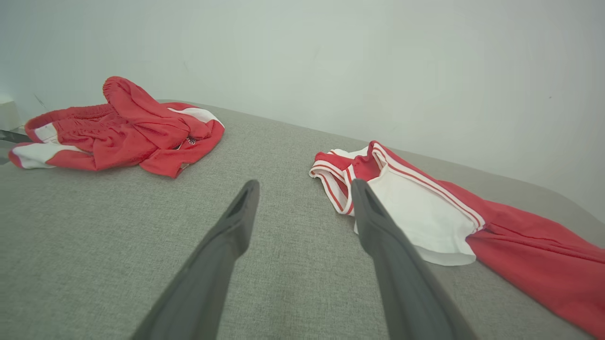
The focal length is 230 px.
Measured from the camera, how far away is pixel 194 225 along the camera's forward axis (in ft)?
0.708

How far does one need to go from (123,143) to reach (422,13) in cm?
64.5

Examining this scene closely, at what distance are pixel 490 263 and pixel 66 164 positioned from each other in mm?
466

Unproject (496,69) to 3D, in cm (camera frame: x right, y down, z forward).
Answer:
(49.0, -28.4, 56.7)

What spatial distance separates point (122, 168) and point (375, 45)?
57.6 centimetres

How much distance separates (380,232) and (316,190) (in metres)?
0.210

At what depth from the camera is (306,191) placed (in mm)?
281

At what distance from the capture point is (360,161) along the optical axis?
0.973 ft

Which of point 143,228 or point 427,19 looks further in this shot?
point 427,19

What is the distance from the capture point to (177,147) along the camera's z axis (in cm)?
28.3

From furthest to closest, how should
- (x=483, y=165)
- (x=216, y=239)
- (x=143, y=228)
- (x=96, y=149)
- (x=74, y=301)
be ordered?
(x=483, y=165), (x=96, y=149), (x=143, y=228), (x=74, y=301), (x=216, y=239)

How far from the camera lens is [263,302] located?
0.587ft

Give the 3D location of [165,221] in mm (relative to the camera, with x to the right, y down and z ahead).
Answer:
(-130, 39, 212)

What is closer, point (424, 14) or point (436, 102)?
point (424, 14)

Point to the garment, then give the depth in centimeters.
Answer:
[420, 202], 26.2 centimeters

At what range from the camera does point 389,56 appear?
564 mm

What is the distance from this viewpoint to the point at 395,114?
25.07 inches

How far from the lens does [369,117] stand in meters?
0.643
